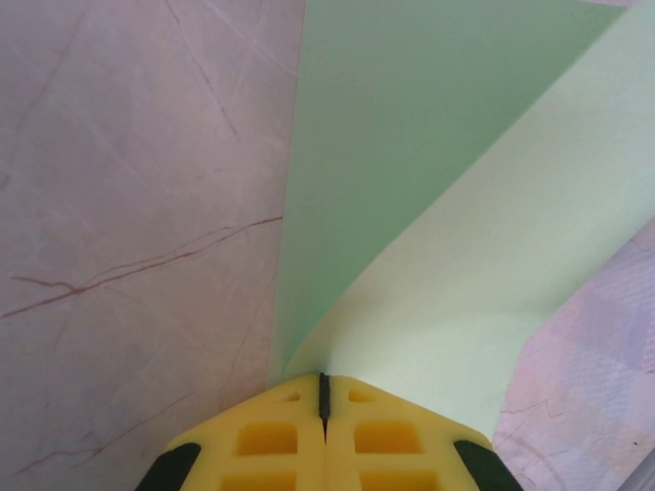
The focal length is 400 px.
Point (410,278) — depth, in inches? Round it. 4 in, roughly.
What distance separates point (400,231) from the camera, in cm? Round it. 9 cm from the camera.
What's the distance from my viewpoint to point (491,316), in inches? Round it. Roughly 5 in from the viewpoint.
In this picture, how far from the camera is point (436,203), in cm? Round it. I'd say 10 cm.
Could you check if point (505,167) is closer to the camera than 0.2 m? yep
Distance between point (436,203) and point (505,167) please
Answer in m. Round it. Straight line: 0.03 m.
